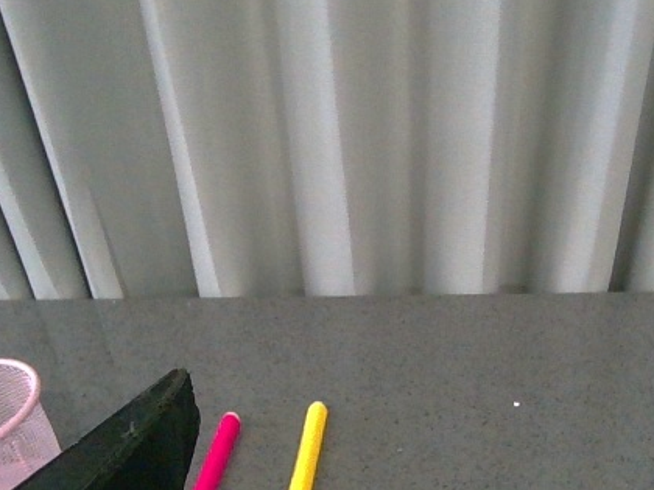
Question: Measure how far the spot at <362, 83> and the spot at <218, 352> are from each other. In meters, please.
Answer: ~0.284 metres

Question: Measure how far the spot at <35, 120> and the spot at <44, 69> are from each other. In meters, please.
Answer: ~0.072 metres

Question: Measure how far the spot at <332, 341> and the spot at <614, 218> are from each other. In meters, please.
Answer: ~0.304 metres

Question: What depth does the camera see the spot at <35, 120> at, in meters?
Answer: That's 0.611 metres.

